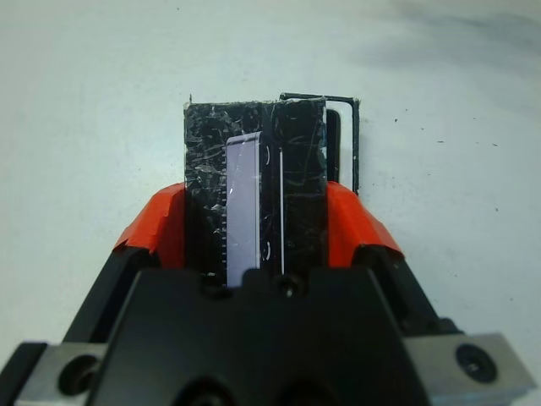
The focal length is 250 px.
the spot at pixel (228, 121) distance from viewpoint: 11.2 centimetres
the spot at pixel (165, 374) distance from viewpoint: 4.2 centimetres
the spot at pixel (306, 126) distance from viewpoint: 10.8 centimetres
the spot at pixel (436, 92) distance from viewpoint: 18.7 centimetres
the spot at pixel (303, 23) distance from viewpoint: 23.2 centimetres
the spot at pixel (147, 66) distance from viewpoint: 22.2 centimetres
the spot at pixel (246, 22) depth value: 23.8 centimetres
